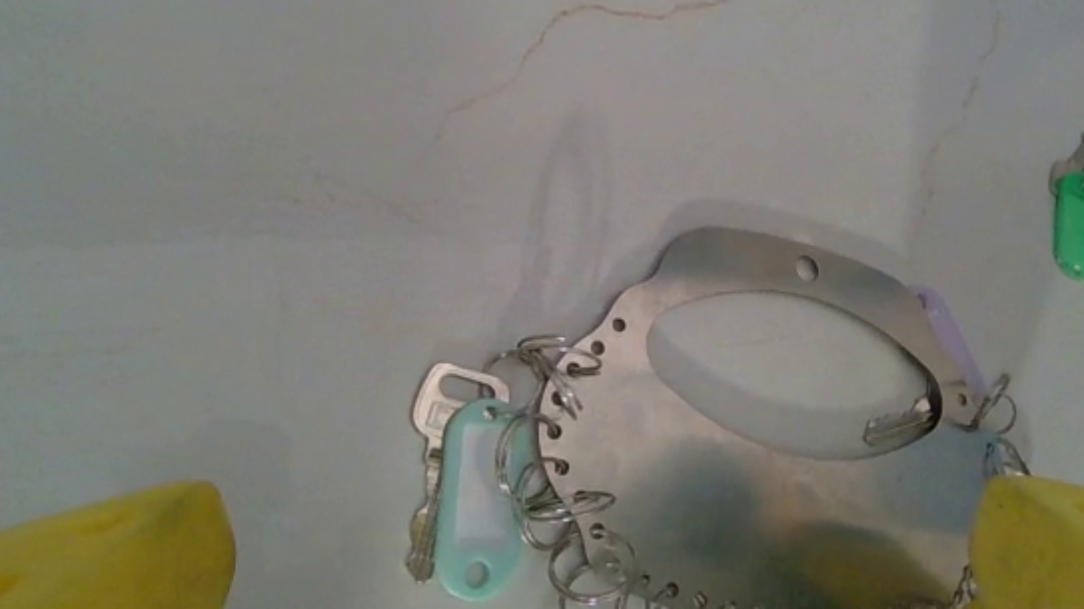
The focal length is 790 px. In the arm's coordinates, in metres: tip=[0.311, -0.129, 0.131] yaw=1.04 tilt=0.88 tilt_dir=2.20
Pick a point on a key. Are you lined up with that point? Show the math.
Key: at (434, 406)
Going straight down, the gripper lands at: (396, 511)
Gap right in the picture ≈ 0.008 m
Gap up in the picture ≈ 0.027 m
Picture right, in the arm's axes = (cos(yaw), sin(yaw)) = (cos(1.04), sin(1.04)) = (0.506, 0.862)
Picture up, in the arm's axes = (-sin(yaw), cos(yaw)) = (-0.862, 0.506)
Move = gap right × picture right + gap up × picture up = 0.008 × (0.506, 0.862) + 0.027 × (-0.862, 0.506) = (-0.019, 0.021) m
Target = tip + move = (0.311, -0.129) + (-0.019, 0.021) = (0.292, -0.108) m
Length of the move = √((-0.019)² + 0.021²) = 0.028 m
Lined up (within 0.02 m)? 0.028 ≥ 0.02, so no
